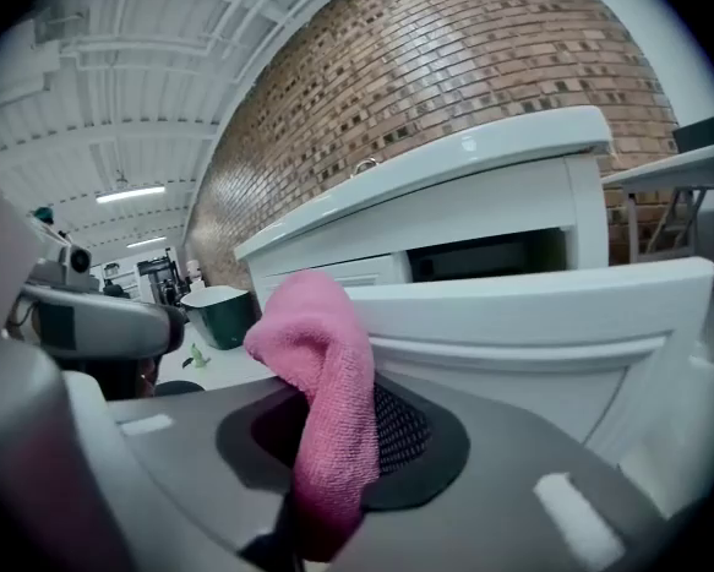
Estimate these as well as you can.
- distance from pixel (461, 312) to pixel (222, 217), in feet?
- About 8.9 feet.
- distance from pixel (260, 206) to pixel (403, 186), in feet?
- About 4.9 feet.
- distance from pixel (214, 188) to pixel (249, 361), in feet?
- About 7.5 feet.
- Guess how far pixel (403, 186) is from the lens. Report lengths in feet.
- It's about 0.8 feet away.
- What's the z-distance of pixel (380, 206) from the camera, in feet?
- It's 1.0 feet away.
- Which is farther out, pixel (222, 217) or pixel (461, 312)?
- Pixel (222, 217), it's more distant.
- Is pixel (260, 206) nearer the camera than pixel (214, 188) is?
- yes
- Can you tell how far pixel (249, 361) is from the camera, in feet?
- It's about 4.4 feet away.
